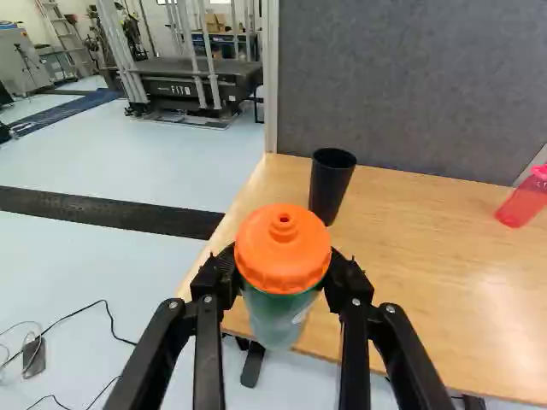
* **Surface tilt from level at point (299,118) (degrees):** 88
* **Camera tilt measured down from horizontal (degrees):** 41
